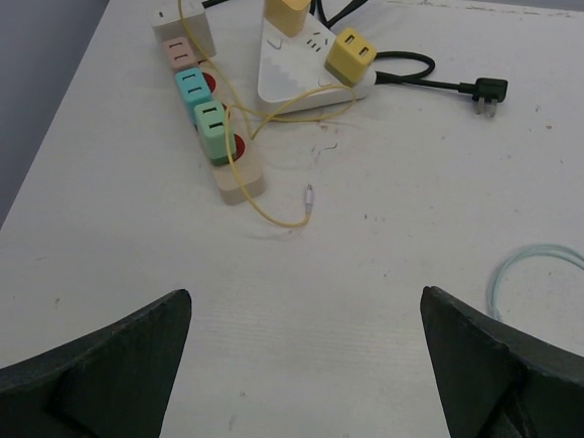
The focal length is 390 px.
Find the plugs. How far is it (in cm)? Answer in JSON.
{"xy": [352, 53], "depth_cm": 37.9}
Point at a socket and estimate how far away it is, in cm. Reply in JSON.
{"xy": [292, 70], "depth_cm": 40.9}
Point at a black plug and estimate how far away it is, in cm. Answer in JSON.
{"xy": [488, 88], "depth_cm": 43.0}
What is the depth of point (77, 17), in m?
0.500
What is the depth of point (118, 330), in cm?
10.2
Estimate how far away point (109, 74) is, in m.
0.464
